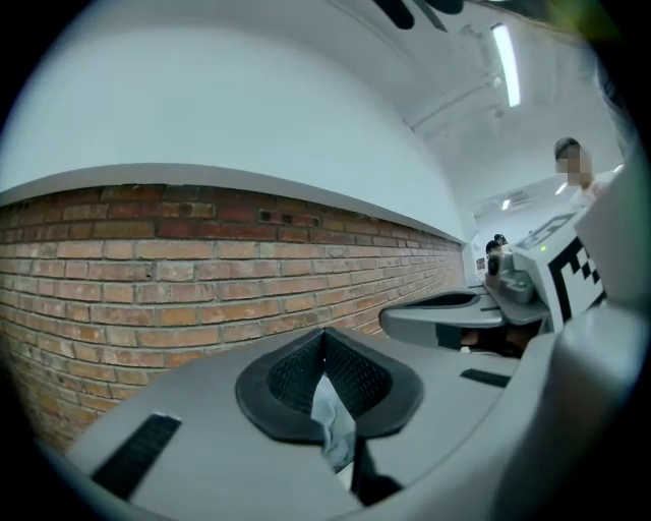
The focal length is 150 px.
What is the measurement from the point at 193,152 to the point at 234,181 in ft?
0.413

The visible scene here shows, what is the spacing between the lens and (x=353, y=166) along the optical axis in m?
0.545

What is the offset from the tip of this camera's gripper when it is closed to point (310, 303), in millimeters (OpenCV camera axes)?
(-46, 107, 394)

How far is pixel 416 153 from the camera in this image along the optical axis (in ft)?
3.921

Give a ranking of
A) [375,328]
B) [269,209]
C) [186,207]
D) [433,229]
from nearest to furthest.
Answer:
[186,207] → [269,209] → [375,328] → [433,229]

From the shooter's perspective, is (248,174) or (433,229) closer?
(248,174)

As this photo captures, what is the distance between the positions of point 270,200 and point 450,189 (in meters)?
2.818

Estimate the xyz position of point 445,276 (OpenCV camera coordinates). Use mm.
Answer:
(1278, 207, 1343)

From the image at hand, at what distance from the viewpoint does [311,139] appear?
17.70 inches

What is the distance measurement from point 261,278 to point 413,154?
1562 mm

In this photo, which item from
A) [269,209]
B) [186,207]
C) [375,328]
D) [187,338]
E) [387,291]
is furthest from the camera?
[387,291]

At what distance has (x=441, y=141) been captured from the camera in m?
1.786

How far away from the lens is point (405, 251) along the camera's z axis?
2.980 feet

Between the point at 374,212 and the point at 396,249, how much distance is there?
0.323 m

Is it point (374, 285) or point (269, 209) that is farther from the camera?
point (374, 285)

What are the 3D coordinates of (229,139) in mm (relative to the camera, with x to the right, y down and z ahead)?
(-234, -295, 298)

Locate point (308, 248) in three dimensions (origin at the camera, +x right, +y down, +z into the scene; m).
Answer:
(-0.047, -0.027, 0.536)

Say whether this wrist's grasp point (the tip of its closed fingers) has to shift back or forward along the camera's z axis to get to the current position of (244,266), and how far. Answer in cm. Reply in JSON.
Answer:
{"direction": "forward", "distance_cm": 30.3}

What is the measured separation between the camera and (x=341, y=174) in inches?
19.49

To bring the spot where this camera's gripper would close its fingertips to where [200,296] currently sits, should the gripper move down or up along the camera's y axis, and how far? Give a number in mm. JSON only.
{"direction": "down", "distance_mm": 52}

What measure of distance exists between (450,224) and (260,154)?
6.049 feet

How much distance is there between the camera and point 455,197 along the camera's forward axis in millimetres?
2118

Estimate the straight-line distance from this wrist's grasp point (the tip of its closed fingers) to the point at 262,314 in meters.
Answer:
0.373

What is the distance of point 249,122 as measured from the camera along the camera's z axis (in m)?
0.333

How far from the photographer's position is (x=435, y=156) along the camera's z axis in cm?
197.5

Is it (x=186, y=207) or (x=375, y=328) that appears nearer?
(x=186, y=207)

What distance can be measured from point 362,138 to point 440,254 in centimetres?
136.9
